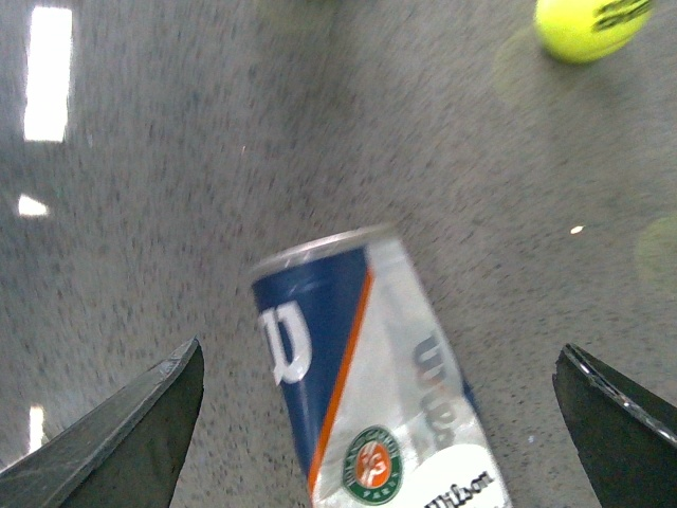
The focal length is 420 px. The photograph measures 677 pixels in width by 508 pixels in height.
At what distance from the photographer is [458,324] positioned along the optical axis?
0.250 meters

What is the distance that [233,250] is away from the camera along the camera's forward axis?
23.5 centimetres

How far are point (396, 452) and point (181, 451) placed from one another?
100 millimetres

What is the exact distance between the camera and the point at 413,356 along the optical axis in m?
0.183

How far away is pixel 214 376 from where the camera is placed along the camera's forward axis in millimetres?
216

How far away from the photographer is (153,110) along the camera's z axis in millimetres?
246

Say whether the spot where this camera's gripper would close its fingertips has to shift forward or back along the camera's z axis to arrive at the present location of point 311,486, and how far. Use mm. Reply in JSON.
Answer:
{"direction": "forward", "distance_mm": 55}

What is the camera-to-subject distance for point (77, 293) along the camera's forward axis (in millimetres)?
214

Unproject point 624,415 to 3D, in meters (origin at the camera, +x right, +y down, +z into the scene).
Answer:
(0.053, 0.029, 0.078)

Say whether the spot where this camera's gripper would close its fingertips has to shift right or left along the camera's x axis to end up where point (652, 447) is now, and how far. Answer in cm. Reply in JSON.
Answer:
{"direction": "right", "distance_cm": 4.7}

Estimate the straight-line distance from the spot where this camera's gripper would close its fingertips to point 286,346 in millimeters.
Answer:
75

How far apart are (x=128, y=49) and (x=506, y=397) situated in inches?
12.06

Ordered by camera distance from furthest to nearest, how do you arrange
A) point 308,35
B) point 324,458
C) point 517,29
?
1. point 517,29
2. point 308,35
3. point 324,458

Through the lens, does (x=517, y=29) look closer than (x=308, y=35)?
No

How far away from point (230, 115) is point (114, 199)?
0.272ft

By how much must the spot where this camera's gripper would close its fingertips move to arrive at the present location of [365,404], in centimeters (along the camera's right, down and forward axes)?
(0.3, 3.5, 6.6)

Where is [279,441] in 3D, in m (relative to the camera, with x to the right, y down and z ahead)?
(-0.030, 0.093, 0.214)

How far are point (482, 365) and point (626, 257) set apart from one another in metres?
0.132

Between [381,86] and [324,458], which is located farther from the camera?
[381,86]

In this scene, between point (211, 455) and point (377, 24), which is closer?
point (211, 455)

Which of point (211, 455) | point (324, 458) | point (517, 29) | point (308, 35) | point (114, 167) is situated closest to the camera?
point (324, 458)

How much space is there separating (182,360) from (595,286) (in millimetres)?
272

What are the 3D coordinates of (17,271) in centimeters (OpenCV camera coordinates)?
(-16.3, 0.6, 21.1)

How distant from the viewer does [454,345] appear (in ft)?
0.809

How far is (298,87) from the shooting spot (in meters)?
0.269

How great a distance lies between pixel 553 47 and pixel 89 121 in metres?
0.298

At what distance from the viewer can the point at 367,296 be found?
17.8cm
